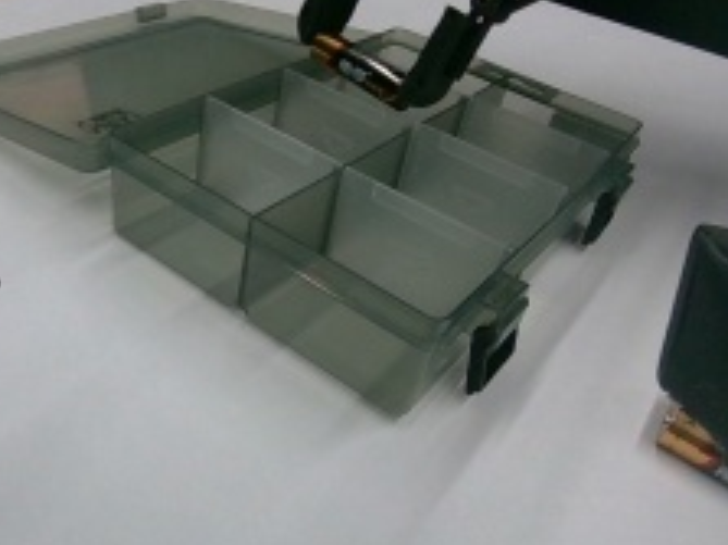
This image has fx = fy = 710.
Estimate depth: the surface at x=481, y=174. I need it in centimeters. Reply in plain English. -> The depth of the surface at x=481, y=174 is 27.3 centimeters.
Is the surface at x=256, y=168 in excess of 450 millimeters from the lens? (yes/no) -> No
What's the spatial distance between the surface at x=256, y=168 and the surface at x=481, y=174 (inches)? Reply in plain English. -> The distance of the surface at x=256, y=168 from the surface at x=481, y=174 is about 3.3 inches.
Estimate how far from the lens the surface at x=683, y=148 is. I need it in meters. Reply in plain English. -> The surface at x=683, y=148 lies at roughly 0.441 meters from the camera.
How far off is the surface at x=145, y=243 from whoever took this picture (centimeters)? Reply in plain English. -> The surface at x=145, y=243 appears at a camera distance of 24.6 centimeters.
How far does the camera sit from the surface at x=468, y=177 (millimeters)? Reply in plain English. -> In this image, the depth of the surface at x=468, y=177 is roughly 276 millimeters.
